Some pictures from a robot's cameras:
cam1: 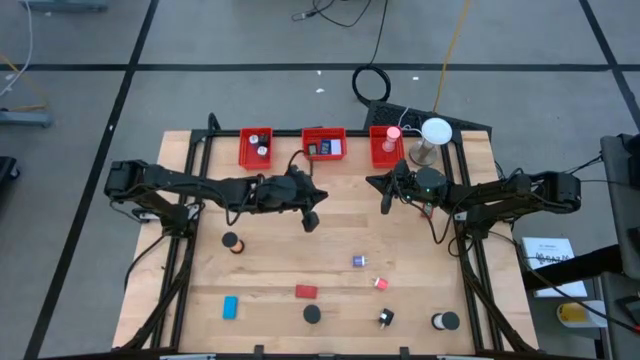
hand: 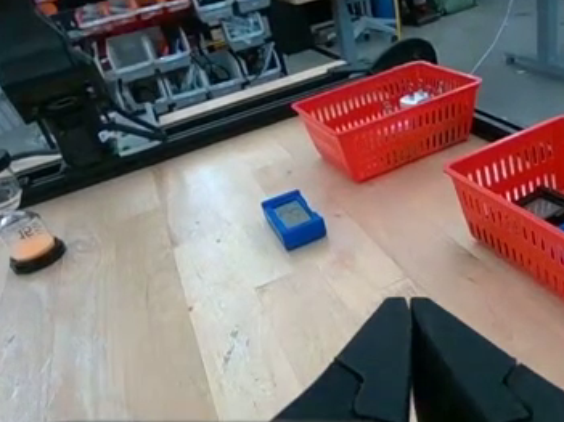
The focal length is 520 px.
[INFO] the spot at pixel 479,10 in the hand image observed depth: 3.922 meters.
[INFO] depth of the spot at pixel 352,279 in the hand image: 0.356 meters.
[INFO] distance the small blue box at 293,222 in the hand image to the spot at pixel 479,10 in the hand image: 4.133 meters.
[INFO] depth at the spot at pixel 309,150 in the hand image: 0.567 meters.
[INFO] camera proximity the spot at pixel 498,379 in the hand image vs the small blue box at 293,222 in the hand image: The spot at pixel 498,379 in the hand image.
